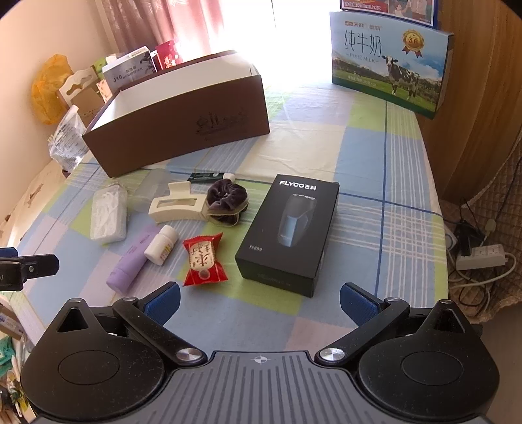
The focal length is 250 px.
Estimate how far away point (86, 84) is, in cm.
112.9
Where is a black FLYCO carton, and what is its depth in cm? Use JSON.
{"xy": [280, 252], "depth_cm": 23.0}
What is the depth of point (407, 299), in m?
0.220
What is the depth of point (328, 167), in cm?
35.3
